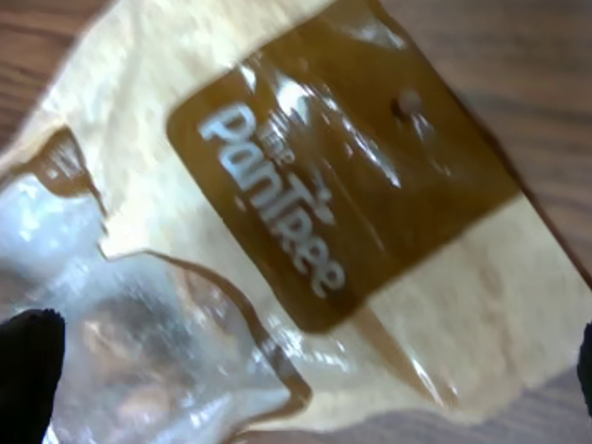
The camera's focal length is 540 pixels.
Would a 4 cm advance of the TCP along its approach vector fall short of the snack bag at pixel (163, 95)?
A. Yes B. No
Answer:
A
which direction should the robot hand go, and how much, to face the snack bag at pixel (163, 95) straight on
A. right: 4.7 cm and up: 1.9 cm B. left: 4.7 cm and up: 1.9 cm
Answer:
B
